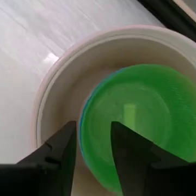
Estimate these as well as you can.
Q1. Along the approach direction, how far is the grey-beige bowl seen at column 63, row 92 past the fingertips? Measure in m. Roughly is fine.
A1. 0.09 m in the pointing direction.

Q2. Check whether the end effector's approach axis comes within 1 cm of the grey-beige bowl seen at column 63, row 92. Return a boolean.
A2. false

